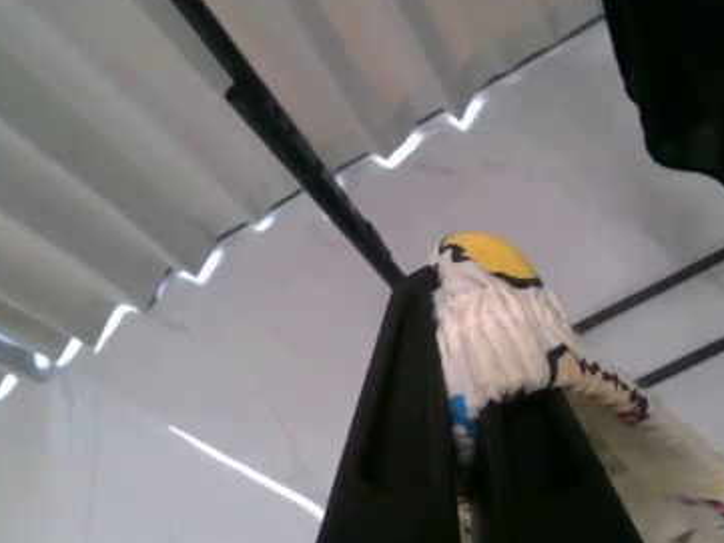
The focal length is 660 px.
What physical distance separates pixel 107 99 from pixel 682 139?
1.039 metres

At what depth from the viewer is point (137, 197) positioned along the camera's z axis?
1.489 metres

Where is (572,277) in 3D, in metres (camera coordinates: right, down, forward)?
(0.380, 0.012, 1.170)

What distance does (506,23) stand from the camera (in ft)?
4.733

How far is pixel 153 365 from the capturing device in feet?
5.045

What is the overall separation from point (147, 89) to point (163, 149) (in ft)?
0.489

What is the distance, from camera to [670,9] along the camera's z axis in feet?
2.081

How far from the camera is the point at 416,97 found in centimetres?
150.7

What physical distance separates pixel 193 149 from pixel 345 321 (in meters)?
0.505

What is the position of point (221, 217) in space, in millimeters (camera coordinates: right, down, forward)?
(-341, -129, 1606)

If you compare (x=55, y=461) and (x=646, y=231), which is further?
(x=55, y=461)

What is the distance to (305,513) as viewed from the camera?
1.156m

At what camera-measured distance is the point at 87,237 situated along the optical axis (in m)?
1.502

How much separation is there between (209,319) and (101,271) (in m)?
0.286

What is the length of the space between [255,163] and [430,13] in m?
0.504

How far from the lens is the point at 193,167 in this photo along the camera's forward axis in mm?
1485

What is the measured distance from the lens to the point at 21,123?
1.270 meters

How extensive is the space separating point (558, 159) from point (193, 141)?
77.2 cm

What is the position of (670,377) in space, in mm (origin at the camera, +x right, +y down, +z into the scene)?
(480, 166, 991)
